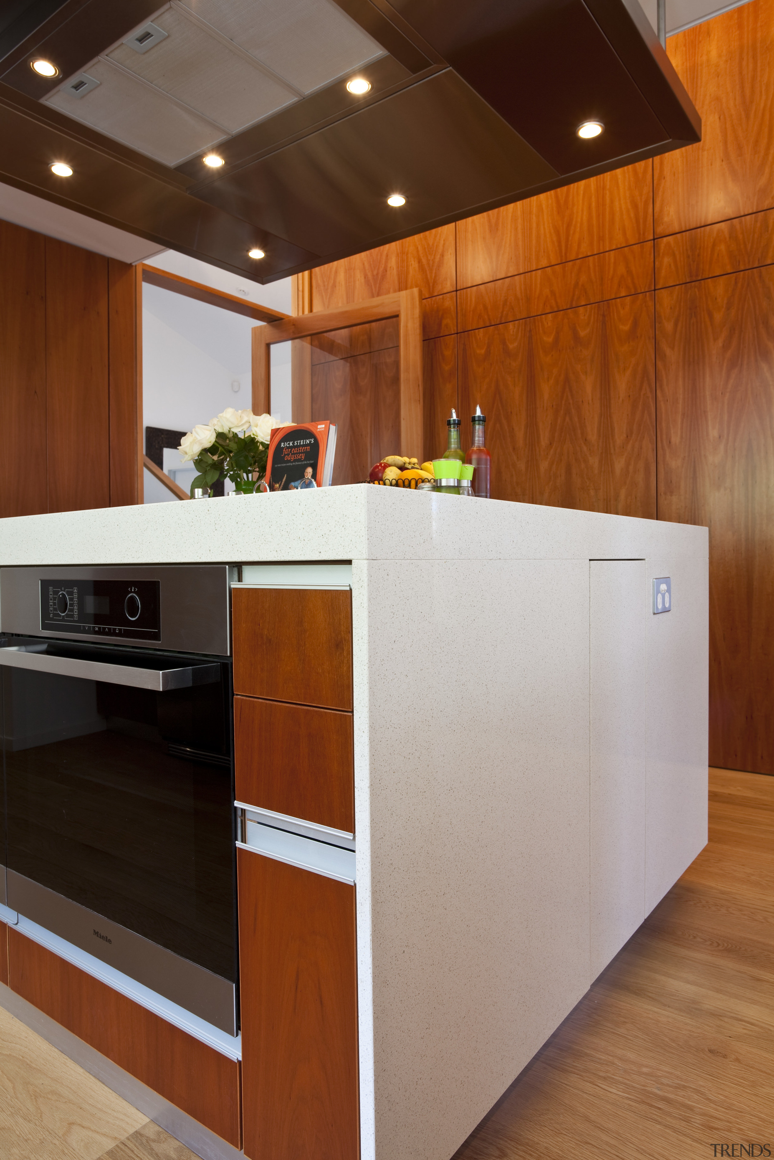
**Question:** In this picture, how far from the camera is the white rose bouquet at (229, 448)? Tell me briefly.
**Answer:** 9.5 ft or so.

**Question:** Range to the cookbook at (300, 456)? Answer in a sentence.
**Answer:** I'd estimate 8.2 ft.

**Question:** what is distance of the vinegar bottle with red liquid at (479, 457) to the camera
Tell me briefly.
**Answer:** About 9.4 ft.

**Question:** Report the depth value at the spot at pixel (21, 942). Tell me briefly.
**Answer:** 8.6 ft, roughly.

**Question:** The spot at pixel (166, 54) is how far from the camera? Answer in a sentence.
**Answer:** The camera is 8.3 ft from the spot at pixel (166, 54).

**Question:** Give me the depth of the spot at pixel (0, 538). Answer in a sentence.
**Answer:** Its depth is about 8.7 ft.

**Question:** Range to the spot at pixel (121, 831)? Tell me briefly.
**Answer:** Looks like 7.5 ft.

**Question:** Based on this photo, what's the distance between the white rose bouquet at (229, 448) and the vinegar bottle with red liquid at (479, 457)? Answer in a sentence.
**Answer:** I'd say 2.7 ft.

